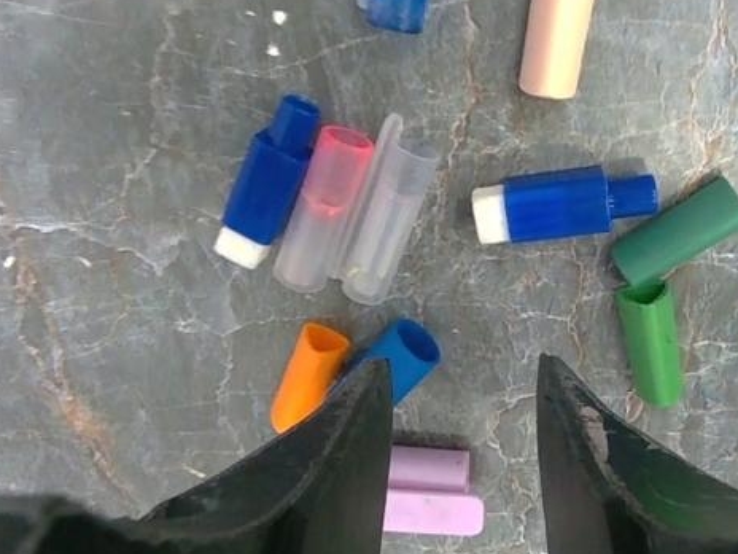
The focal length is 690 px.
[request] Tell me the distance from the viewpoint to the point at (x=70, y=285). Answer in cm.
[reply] 19.8 cm
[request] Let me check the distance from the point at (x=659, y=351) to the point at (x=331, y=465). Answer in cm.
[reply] 9.8 cm
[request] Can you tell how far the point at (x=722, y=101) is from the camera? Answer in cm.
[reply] 13.9 cm
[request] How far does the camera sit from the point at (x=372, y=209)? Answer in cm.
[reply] 15.9 cm
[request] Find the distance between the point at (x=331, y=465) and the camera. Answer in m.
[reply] 0.090 m
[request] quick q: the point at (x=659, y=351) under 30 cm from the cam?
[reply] yes
